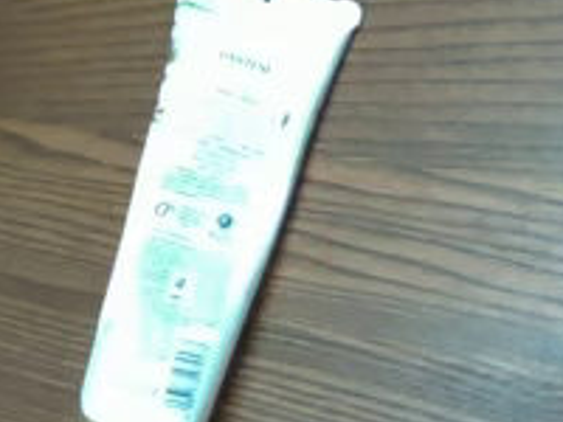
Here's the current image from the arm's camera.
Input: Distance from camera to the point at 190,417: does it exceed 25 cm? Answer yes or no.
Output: yes
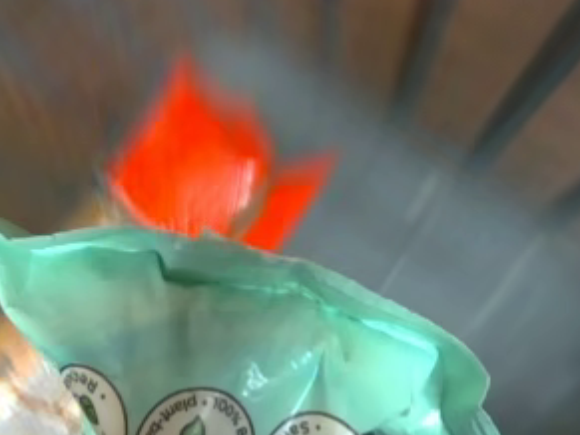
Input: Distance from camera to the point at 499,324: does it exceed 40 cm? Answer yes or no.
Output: no
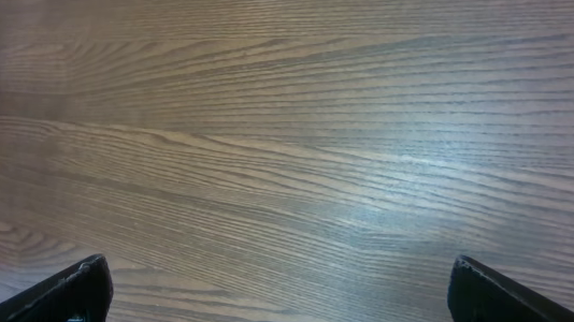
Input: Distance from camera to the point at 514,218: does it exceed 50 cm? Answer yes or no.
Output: no
